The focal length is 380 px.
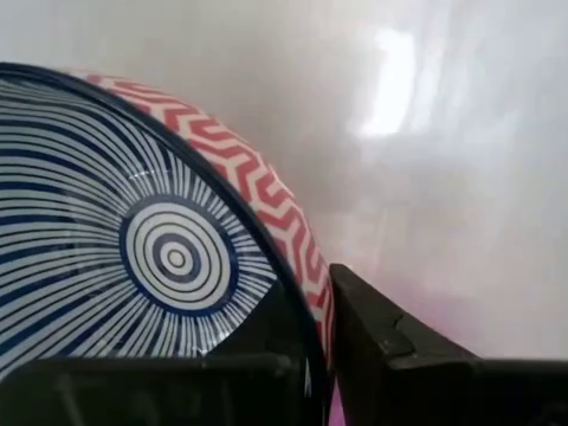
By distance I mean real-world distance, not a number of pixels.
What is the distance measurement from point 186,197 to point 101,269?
5.2cm

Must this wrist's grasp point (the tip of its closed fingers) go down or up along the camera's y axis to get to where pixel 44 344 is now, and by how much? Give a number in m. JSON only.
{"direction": "down", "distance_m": 0.032}

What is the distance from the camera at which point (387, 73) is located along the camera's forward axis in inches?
6.10

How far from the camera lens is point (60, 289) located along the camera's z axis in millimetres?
152

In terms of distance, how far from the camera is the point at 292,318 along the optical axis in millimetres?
73

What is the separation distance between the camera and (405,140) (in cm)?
16.2

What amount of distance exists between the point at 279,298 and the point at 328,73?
0.354 feet

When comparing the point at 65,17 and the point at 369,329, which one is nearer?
the point at 369,329

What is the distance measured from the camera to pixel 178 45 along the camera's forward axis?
0.15 m

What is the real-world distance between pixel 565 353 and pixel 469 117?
0.13 metres

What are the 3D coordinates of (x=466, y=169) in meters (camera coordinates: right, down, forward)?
(0.079, -0.019, 0.165)

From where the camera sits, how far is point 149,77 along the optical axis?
15.8 cm

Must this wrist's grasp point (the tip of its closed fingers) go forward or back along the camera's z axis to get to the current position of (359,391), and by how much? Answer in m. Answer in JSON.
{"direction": "back", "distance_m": 0.030}

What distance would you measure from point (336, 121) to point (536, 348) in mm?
150

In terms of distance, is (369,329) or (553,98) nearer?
(369,329)

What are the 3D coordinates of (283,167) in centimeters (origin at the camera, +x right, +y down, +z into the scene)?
(0.0, -2.0, 16.7)

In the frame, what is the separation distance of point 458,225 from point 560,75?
0.234 ft

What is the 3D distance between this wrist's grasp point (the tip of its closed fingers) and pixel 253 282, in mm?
43

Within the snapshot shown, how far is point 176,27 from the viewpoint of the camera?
0.15 meters

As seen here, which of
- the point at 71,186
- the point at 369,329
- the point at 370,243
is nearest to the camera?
the point at 369,329

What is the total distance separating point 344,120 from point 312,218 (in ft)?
0.15

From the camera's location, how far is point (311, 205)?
0.562 ft

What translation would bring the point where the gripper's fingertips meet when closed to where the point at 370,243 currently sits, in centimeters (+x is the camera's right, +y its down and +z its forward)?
(3.0, -0.5, 6.6)

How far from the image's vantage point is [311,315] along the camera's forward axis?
0.08m

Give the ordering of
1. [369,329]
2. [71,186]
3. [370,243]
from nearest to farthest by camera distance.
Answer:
[369,329] < [71,186] < [370,243]

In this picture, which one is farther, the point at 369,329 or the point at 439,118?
the point at 439,118

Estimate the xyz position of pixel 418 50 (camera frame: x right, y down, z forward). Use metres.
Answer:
(0.053, -0.065, 0.152)
